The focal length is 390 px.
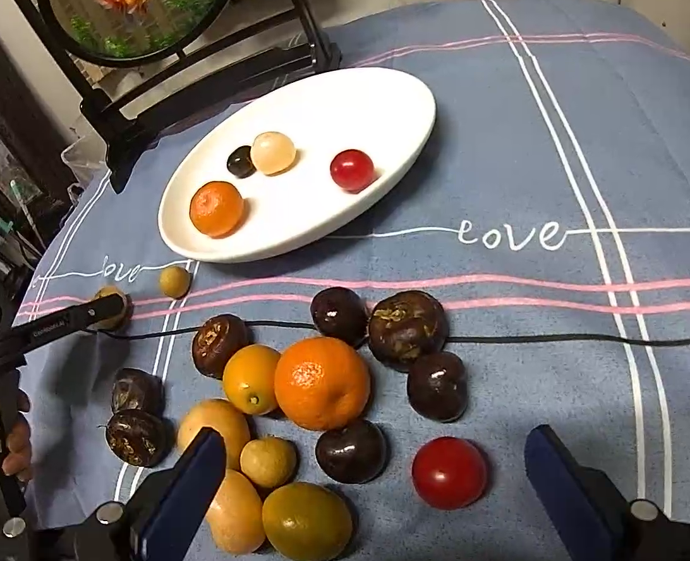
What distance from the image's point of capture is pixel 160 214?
12.61 inches

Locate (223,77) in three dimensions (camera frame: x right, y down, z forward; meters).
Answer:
(-0.166, -0.275, 0.454)

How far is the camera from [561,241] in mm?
200

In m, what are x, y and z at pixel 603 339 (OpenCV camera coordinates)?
(0.126, 0.026, 0.158)

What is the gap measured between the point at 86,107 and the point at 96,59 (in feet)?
0.257

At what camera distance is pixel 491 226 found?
0.740ft

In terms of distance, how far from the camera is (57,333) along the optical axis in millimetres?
218

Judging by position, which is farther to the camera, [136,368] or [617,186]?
[136,368]

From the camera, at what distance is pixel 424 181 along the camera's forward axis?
26.9 centimetres

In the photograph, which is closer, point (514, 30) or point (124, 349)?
point (124, 349)

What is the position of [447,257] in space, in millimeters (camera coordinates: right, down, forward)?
(59, -14, 219)

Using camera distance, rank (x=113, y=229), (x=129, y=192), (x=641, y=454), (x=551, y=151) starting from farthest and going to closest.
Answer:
1. (x=129, y=192)
2. (x=113, y=229)
3. (x=551, y=151)
4. (x=641, y=454)

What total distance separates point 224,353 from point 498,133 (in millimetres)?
251

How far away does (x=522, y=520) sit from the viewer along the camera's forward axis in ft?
0.427

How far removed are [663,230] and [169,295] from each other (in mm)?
353

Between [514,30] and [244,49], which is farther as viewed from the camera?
[244,49]

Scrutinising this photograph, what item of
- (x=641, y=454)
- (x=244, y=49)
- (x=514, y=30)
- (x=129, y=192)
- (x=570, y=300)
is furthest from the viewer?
(x=244, y=49)

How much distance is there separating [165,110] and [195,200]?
0.310 meters

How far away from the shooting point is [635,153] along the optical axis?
8.24 inches

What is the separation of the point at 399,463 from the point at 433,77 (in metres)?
0.345

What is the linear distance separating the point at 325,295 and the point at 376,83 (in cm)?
24.1

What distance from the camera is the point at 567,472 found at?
7.1 centimetres

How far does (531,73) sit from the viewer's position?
0.971ft
